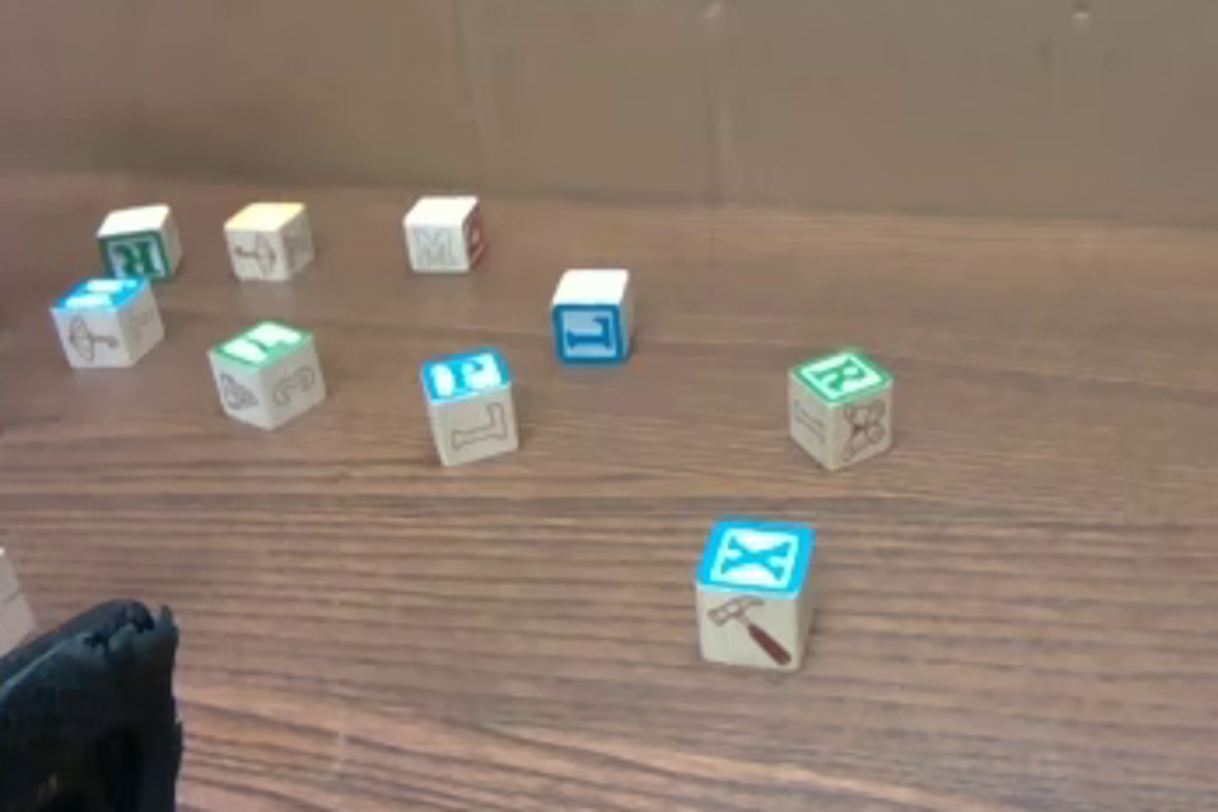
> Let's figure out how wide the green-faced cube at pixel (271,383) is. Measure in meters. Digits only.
0.04
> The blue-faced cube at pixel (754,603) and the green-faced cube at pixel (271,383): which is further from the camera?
green-faced cube
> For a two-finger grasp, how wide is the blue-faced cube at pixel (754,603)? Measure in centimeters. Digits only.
3
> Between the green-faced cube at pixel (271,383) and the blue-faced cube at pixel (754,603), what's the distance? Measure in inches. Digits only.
9
